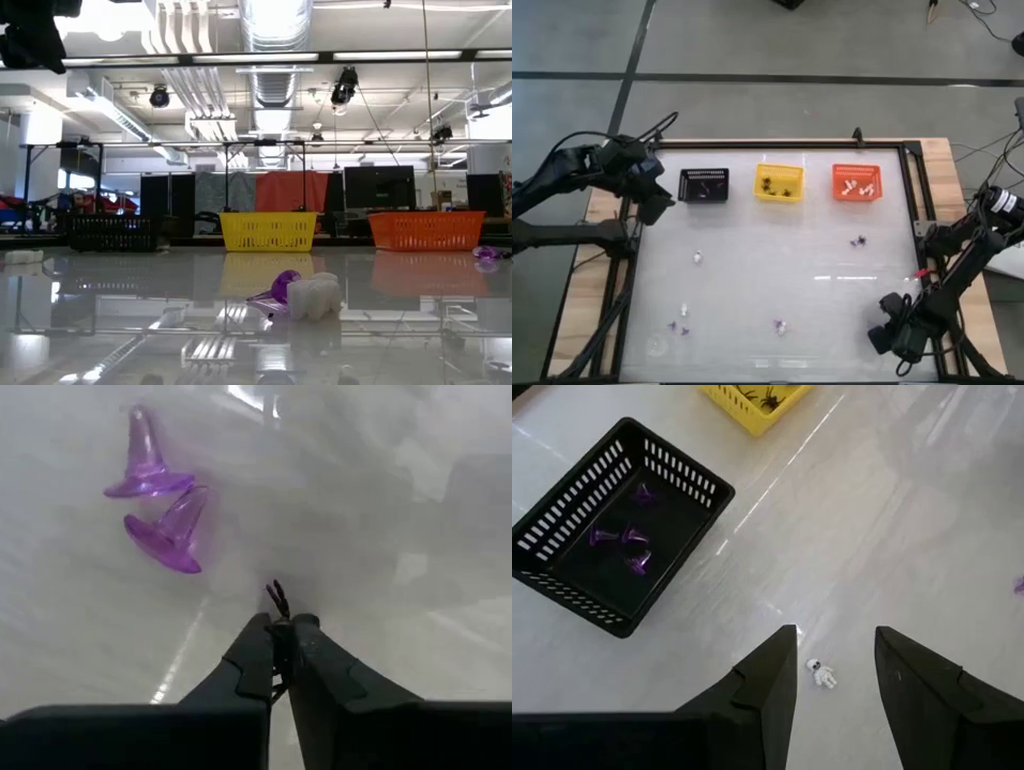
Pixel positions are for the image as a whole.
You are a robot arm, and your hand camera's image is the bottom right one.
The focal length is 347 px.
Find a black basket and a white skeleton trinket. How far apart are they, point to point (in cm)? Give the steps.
Black basket: pixel (611, 524), depth ~ 31.5 cm
White skeleton trinket: pixel (820, 673), depth ~ 34.6 cm
Offset across the image ~ 24.1 cm
Depth offset = 34.6 - 31.5 = 3.1 cm
Total distance = sqrt(offset across the image**2 + depth offset**2) = sqrt(24.1**2 + 3.1**2) = 24.3 cm
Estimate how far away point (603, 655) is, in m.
0.297
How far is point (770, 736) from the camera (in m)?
0.066
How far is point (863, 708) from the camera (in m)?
0.356
